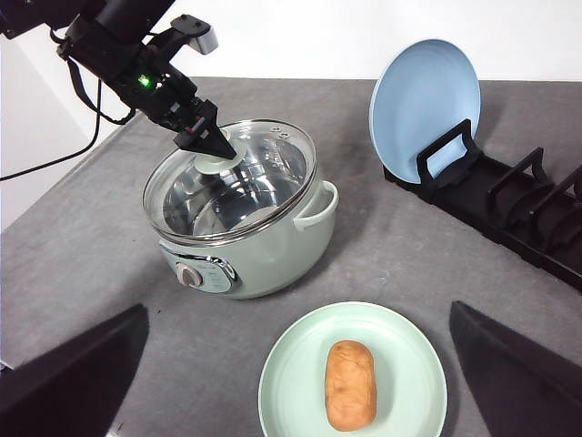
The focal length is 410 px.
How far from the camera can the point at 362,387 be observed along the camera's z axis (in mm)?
410

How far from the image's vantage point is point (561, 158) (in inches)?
23.92

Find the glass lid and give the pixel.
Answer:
[232,177]

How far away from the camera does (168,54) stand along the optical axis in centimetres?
45.0

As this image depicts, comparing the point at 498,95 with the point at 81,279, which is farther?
the point at 498,95

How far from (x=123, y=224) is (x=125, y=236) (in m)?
0.035

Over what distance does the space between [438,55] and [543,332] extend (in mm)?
386

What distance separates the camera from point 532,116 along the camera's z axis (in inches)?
26.91

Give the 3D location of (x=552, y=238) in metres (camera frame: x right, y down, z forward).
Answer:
(0.306, 0.026, 0.500)

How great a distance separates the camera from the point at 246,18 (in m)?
0.935

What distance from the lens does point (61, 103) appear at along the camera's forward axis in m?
1.523

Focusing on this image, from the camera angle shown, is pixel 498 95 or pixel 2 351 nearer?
pixel 2 351

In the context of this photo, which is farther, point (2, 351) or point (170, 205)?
point (2, 351)

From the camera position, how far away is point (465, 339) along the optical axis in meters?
0.107

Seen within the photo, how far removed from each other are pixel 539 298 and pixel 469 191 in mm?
181

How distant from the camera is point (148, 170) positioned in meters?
0.869

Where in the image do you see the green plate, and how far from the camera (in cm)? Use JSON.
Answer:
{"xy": [293, 384], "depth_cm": 47.4}

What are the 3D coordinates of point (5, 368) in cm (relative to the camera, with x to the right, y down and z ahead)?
(-43.2, 22.2, 60.3)

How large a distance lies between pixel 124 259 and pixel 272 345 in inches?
13.09
